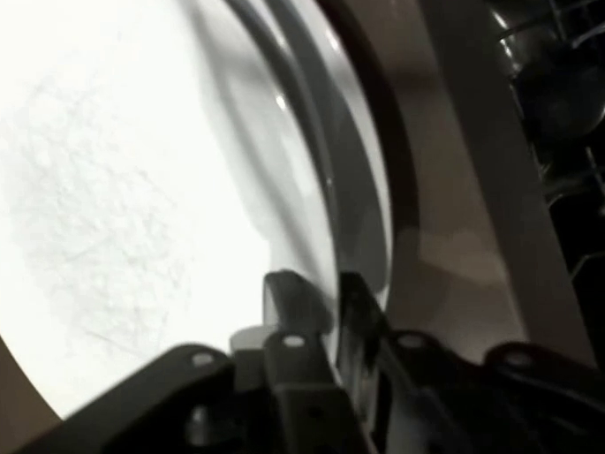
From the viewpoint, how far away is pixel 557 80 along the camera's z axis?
1.394ft

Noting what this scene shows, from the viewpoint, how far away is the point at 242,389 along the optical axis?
120 mm

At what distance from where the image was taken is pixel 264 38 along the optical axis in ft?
0.57

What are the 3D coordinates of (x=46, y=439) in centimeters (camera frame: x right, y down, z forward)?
(-3.9, 3.2, 9.2)

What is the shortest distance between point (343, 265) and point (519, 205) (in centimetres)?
5.2

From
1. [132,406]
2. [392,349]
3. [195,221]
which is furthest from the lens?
[195,221]

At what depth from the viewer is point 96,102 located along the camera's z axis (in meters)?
0.22

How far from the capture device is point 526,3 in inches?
18.68

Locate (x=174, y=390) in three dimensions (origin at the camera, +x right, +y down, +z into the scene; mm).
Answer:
(-22, 28, 107)

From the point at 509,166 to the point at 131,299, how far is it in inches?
5.78

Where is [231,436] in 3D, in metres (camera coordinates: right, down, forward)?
(-0.013, 0.040, 0.120)

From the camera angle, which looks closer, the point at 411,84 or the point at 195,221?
the point at 411,84

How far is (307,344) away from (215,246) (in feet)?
0.31

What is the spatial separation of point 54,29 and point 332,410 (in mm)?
178

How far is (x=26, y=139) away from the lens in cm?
25.3

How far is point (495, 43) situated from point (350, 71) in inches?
1.96

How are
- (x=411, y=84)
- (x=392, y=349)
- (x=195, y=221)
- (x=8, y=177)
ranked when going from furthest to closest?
(x=8, y=177) > (x=195, y=221) > (x=411, y=84) > (x=392, y=349)

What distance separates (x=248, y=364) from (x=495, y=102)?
108mm

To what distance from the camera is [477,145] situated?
0.18 meters

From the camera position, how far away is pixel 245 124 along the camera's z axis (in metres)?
0.19

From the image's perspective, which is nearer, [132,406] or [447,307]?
[132,406]

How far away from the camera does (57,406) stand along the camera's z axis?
0.918 feet

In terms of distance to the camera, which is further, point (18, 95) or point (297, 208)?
point (18, 95)
